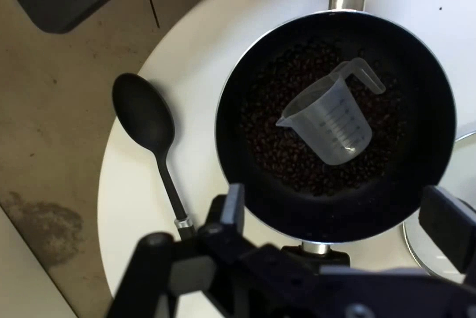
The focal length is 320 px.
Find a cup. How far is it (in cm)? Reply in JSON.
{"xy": [334, 126], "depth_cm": 35.7}
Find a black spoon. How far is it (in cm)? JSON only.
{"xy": [142, 110], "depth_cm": 40.8}
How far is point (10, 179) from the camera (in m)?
1.28
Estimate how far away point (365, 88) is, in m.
0.40
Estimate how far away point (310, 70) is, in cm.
40.2
